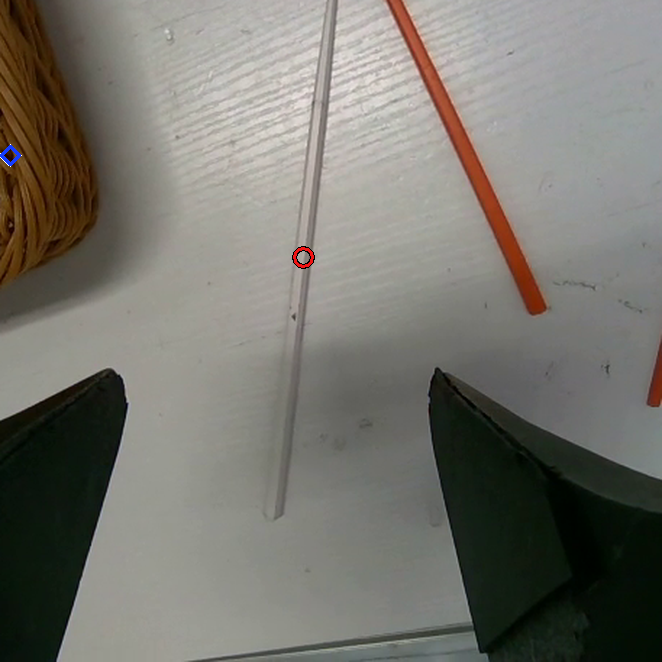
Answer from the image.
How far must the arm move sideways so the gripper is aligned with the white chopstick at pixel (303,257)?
7mm to the right
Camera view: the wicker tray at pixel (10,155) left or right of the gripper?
Left
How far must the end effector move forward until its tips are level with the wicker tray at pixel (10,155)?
About 79mm
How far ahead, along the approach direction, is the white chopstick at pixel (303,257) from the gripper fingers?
About 88mm
